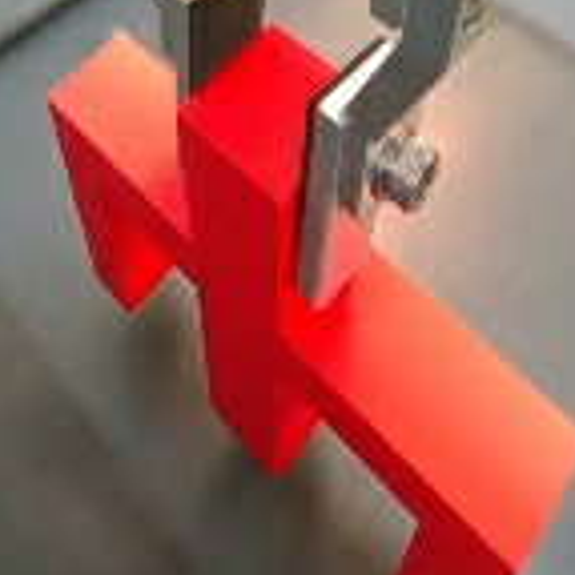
### camera to the spot at (54,520) distance pls
A rough figure will do. Tell me briefly.
Somewhere near 6 inches.

### Range to the spot at (38,14)? A rough figure will do. Answer in a sentence.
The depth is 13 inches.

### How far does the camera sit from the spot at (178,436)? A rough figure will do. Tell me briefly.
9 inches from the camera.

### Is the spot at (182,259) nearer the camera than the spot at (460,102) is? (yes/no)
Yes

### Find out if the spot at (500,223) is farther than 5 inches from the camera
(yes/no)
Yes

